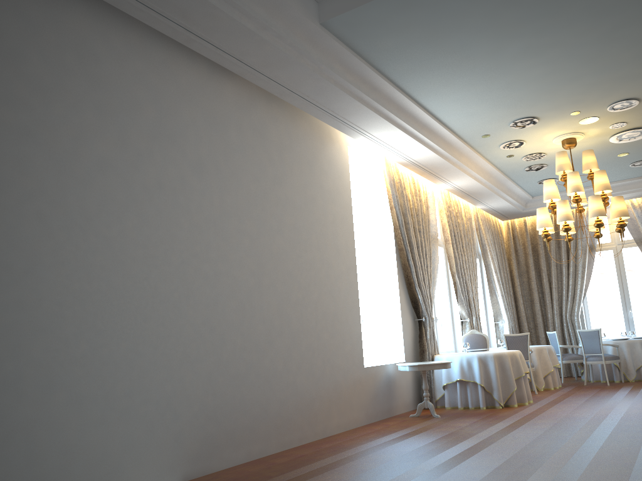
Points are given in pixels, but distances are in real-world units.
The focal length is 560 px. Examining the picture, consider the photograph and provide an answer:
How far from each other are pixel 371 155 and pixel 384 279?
2.08m

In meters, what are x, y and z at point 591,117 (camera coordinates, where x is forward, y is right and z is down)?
(8.60, 4.18, -1.91)

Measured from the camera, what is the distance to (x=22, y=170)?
160 inches

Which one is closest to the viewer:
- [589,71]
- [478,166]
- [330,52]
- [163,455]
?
[163,455]

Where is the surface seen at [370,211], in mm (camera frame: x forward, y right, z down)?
(9659, 866, -506)

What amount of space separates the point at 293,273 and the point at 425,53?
299 cm

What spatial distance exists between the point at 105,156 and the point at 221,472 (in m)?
3.04

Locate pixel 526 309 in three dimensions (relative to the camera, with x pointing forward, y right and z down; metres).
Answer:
(14.32, 5.30, 1.78)

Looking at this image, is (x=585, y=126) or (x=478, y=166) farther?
(x=478, y=166)

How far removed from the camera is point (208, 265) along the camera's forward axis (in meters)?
5.54

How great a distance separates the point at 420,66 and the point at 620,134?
4739 mm

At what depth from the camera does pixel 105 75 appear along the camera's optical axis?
483 centimetres

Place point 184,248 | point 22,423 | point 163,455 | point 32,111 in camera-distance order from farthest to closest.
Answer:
point 184,248 > point 163,455 > point 32,111 > point 22,423

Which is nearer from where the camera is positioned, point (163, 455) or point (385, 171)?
point (163, 455)

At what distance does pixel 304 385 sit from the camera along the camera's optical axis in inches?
259

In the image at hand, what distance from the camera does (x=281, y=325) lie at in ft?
20.9

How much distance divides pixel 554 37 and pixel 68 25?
16.4 feet

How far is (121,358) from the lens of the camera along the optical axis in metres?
4.53

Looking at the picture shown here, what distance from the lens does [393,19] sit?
5.66 m

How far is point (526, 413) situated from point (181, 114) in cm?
606

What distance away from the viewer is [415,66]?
6675 mm

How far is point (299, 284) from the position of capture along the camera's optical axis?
6.81m
